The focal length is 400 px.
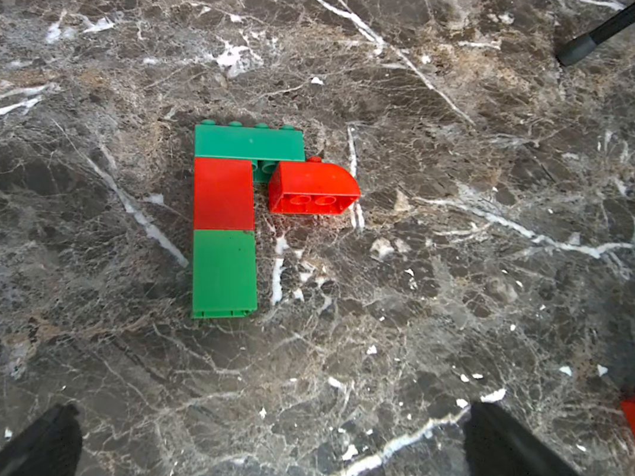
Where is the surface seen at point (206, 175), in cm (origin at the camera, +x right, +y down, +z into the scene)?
(-6.0, -3.2, 20.6)

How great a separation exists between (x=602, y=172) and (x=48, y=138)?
0.41 meters

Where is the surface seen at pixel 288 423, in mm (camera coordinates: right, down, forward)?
(-17, 90, 219)

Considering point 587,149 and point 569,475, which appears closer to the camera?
point 569,475

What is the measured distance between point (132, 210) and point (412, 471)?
0.20 m

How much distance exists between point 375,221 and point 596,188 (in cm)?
19.7

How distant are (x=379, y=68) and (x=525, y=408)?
0.769ft

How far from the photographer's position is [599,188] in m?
0.35

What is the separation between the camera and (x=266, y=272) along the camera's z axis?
236 millimetres

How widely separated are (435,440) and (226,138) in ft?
0.65

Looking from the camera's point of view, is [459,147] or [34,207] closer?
[34,207]

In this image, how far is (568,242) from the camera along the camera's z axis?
318 millimetres

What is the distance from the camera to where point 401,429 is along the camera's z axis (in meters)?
0.24

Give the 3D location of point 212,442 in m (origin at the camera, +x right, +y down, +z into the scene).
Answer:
(-0.054, 0.095, 0.205)

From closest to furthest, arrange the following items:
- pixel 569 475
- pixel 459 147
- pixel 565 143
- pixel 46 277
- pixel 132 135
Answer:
pixel 569 475, pixel 46 277, pixel 132 135, pixel 459 147, pixel 565 143

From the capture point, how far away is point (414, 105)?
1.014 ft

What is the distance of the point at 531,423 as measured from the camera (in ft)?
0.88

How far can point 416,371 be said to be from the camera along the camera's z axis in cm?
25.1

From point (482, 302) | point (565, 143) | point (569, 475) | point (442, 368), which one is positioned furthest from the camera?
point (565, 143)

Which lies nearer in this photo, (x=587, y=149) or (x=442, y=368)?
(x=442, y=368)

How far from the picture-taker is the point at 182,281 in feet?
0.72

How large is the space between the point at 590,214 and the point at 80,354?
0.36 m

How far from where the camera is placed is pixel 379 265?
10.32 inches
